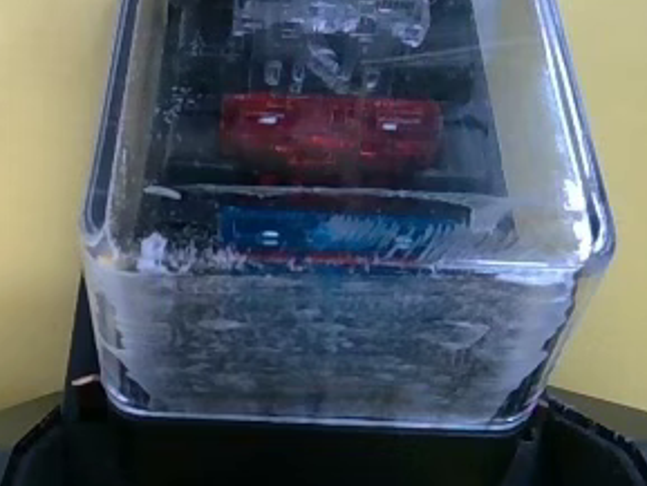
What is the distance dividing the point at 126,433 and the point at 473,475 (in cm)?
3.3

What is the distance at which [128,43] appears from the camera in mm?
87

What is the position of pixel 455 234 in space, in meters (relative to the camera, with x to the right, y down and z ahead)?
(0.010, -0.001, 0.072)

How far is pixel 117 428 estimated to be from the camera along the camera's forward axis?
8.1 cm

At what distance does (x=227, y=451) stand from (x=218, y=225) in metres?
0.023

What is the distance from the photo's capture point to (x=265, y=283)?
71 millimetres

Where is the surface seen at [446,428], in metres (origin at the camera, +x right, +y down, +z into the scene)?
(0.011, 0.017, 0.080)

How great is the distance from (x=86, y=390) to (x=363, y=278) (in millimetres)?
33

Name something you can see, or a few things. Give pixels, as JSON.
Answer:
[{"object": "clear cover", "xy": [339, 101]}]

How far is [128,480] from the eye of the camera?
0.083 m

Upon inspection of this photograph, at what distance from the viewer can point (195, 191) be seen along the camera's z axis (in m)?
0.075

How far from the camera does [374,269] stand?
70 millimetres

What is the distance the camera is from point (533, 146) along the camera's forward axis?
0.264 feet

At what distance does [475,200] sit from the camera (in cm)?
7.5

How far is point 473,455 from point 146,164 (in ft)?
0.128
